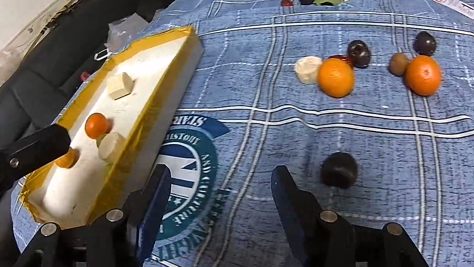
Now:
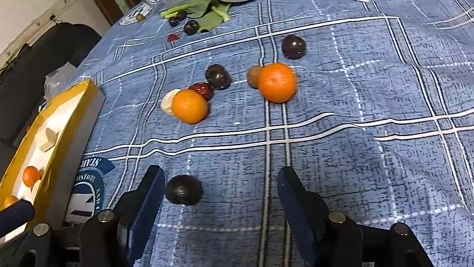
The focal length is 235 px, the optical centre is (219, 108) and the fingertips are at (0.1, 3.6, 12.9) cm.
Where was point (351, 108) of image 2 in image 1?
out of view
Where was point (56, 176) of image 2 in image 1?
[148, 130]
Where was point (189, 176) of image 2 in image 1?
[348, 154]
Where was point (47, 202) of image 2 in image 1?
[132, 162]
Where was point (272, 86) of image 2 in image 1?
[425, 78]
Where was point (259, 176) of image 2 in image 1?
[413, 165]
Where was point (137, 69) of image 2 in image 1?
[250, 26]
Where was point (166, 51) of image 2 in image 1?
[289, 15]
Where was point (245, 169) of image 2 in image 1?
[399, 156]
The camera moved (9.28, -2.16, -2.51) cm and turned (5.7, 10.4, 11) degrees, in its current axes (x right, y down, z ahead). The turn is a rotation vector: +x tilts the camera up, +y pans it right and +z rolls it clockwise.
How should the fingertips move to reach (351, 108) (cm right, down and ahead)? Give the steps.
In image 1: out of view, so can't triangulate
Depth by eye ≈ 17.3 cm
Right of the camera ≈ 10.9 cm
Down from the camera ≈ 0.1 cm
Offset = (right, down, depth) - fingertips = (10.9, 0.1, 17.3) - (0.1, 3.6, 12.9) = (10.8, -3.5, 4.4) cm
Would the fingertips close on that exact spot? no
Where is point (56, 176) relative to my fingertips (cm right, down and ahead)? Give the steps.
In image 1: (148, 130)
Lens distortion: too large to triangulate
Depth by eye ≈ 21.7 cm
Right of the camera ≈ -18.9 cm
Down from the camera ≈ 7.9 cm
Offset = (right, down, depth) - fingertips = (-18.9, 7.9, 21.7) - (0.1, 3.6, 12.9) = (-19.0, 4.3, 8.8) cm
Would the fingertips close on that exact spot? no
